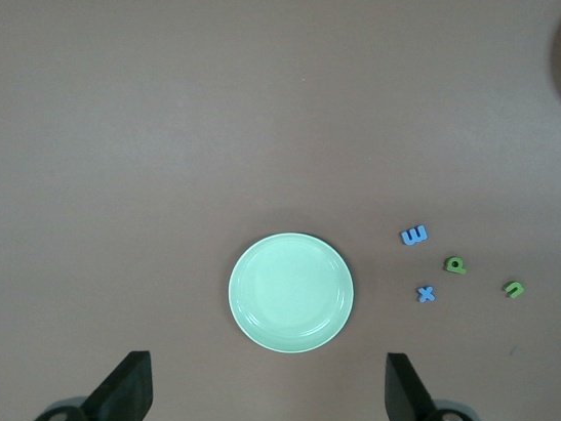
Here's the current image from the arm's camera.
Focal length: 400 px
- viewer distance to the spot at (110, 310): 67.4 centimetres
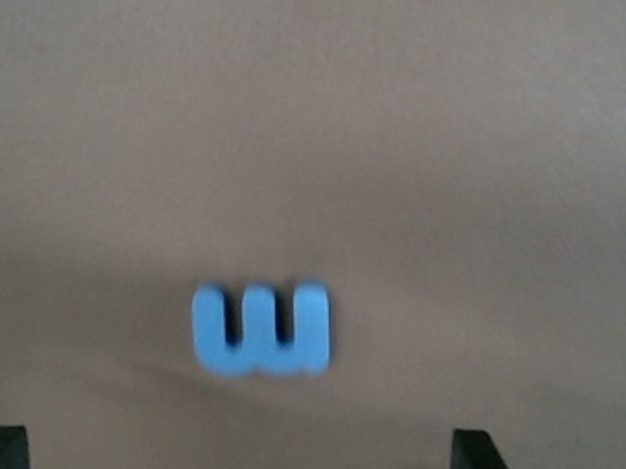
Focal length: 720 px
- viewer distance to the spot at (368, 246): 19.7 centimetres
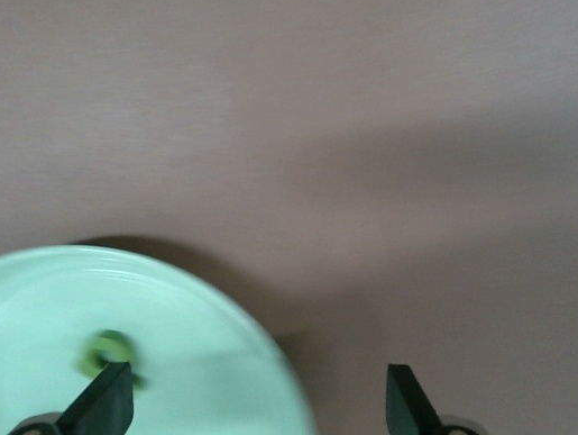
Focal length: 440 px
- viewer distance to the spot at (60, 293): 20.6 centimetres
